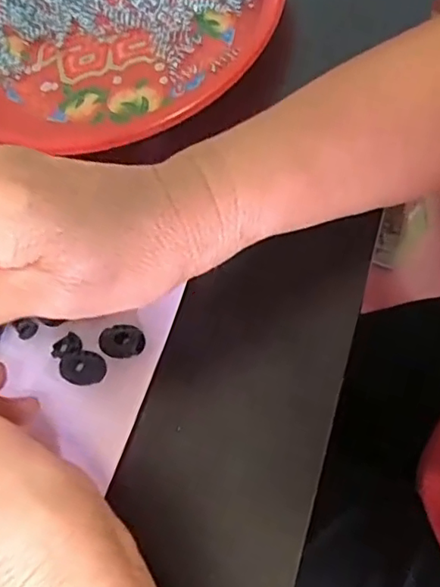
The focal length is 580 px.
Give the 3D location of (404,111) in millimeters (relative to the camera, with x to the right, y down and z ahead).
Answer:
(85, -83, 257)

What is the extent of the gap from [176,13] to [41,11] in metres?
0.097

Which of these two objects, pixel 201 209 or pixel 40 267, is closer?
pixel 40 267

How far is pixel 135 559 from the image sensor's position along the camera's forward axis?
0.218 m

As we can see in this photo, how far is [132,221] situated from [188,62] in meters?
0.193

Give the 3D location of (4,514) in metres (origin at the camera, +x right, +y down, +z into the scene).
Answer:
(-0.066, 0.067, 0.185)

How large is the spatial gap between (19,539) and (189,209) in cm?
12.4

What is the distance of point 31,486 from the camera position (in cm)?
19.1

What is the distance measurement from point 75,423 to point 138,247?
0.120 meters

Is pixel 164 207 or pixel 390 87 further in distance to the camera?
pixel 390 87

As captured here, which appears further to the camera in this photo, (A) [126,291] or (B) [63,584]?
(A) [126,291]

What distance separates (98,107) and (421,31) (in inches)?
7.70

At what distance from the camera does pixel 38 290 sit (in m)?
0.201

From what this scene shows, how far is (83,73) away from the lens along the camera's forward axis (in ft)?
1.225

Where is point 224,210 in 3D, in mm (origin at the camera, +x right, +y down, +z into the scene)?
(2, -33, 228)

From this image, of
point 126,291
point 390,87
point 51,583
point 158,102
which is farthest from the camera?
point 158,102

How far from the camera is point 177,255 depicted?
22.2 centimetres

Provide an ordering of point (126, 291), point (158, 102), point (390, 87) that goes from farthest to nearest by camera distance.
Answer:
1. point (158, 102)
2. point (390, 87)
3. point (126, 291)

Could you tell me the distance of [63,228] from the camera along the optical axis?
0.193 metres

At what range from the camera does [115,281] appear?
20.9cm

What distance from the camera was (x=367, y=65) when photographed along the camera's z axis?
0.273 m

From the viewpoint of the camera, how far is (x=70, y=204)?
0.197m

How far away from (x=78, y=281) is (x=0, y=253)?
2.7 cm
